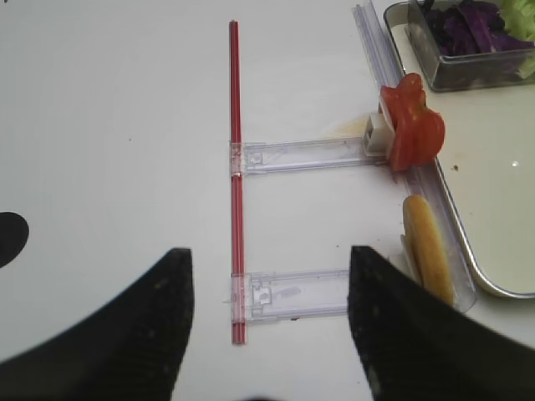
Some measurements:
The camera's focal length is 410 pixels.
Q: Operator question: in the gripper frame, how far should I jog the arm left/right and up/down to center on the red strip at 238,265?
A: 2.5 cm to the left, 12.5 cm down
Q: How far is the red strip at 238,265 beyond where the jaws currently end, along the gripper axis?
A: 19.7 cm
